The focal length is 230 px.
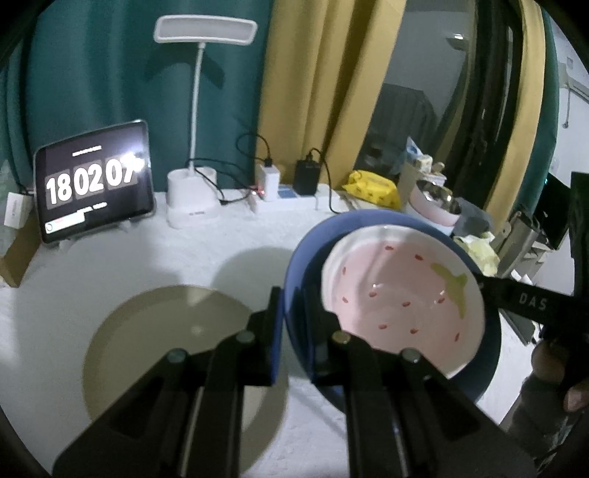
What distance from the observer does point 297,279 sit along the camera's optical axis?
130 millimetres

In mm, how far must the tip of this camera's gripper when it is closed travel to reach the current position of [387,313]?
86

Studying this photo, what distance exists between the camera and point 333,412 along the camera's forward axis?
0.543 feet

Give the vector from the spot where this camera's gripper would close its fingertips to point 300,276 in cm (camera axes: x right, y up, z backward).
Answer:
(0.5, 1.1, -0.3)

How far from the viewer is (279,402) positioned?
136 mm

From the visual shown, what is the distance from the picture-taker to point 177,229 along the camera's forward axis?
1.114ft

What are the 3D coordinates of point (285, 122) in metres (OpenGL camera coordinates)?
(-0.014, 0.218, -0.393)

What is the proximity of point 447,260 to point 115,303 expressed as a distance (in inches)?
13.81

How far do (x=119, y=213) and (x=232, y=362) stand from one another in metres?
0.373

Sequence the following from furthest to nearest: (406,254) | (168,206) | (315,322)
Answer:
1. (168,206)
2. (406,254)
3. (315,322)

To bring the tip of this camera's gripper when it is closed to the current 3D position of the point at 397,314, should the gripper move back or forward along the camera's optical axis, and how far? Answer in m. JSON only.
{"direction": "forward", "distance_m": 0.028}

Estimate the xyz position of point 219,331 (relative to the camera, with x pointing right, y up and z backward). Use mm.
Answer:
(-72, -93, -201)

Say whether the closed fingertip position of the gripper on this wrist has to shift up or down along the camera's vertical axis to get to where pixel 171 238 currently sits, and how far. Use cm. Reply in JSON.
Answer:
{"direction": "up", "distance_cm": 3.3}

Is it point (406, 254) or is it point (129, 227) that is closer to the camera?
point (406, 254)

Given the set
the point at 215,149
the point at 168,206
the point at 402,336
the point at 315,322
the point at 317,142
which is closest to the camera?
the point at 315,322

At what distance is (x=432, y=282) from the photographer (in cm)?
15.5

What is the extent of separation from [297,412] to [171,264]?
24.3 centimetres

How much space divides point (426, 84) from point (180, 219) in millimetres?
1217

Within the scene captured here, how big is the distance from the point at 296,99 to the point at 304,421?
463 millimetres

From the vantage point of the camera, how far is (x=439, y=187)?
0.414m

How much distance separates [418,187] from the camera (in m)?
0.401

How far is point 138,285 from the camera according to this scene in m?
0.237

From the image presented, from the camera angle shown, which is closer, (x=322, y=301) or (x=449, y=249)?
(x=322, y=301)

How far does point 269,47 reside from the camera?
304 millimetres

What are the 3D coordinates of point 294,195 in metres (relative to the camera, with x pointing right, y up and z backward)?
(0.003, 0.083, -0.446)

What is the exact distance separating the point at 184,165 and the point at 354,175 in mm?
366

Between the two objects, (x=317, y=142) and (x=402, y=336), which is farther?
(x=317, y=142)
